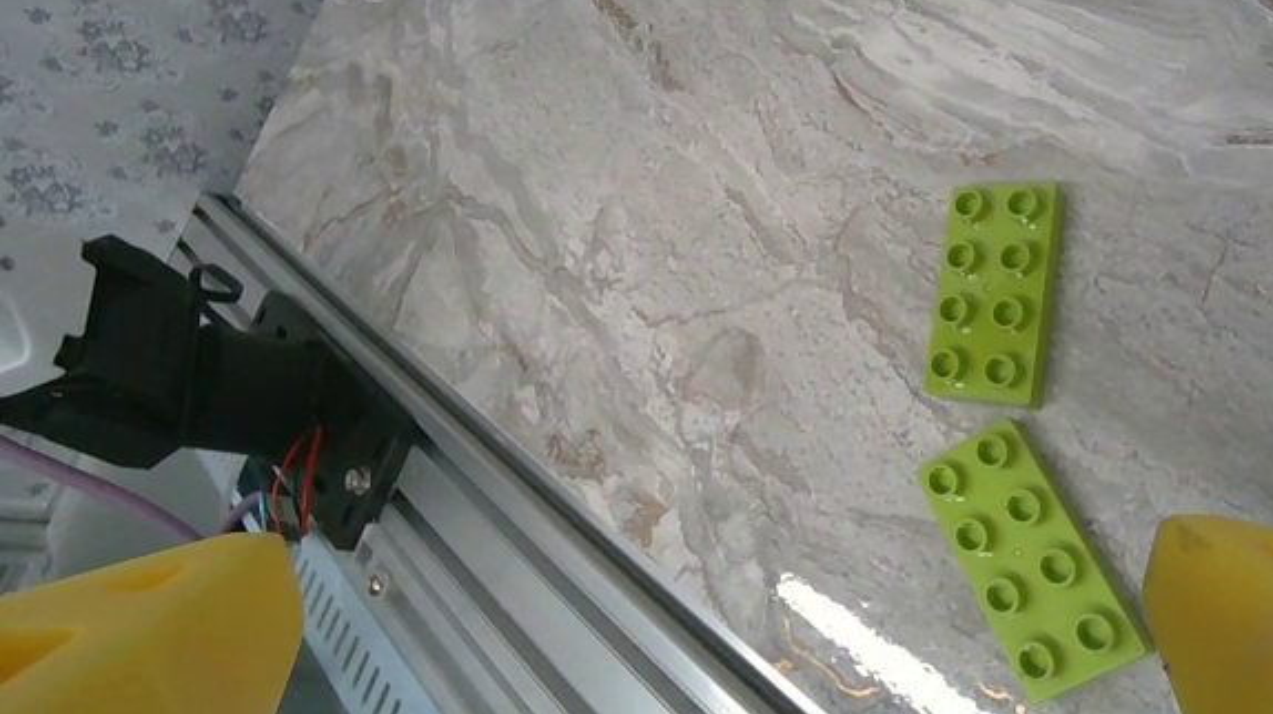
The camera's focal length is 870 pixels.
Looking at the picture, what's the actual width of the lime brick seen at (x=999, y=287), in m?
About 0.032 metres.

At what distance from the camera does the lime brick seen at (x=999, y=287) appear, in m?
The depth is 0.245 metres.

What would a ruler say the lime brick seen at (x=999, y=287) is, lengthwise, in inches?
Around 2.5 inches, longest side.

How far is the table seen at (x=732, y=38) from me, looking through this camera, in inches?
Around 14.2 inches.

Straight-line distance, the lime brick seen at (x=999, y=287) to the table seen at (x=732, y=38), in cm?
I'd say 16.6 centimetres.

